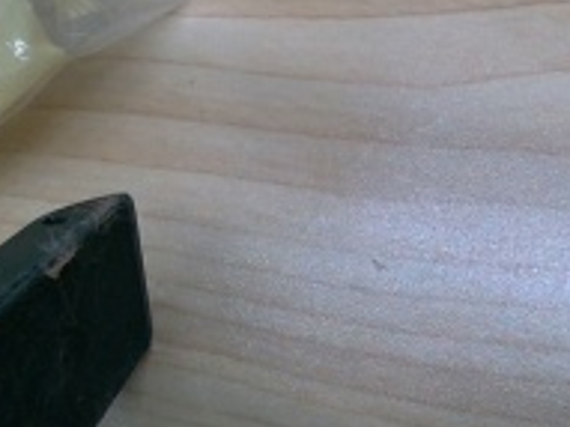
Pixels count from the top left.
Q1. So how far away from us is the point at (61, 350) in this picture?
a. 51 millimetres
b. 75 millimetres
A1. b

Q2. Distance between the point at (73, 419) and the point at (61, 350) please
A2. 9 millimetres.

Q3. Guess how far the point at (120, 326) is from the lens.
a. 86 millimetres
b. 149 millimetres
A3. a

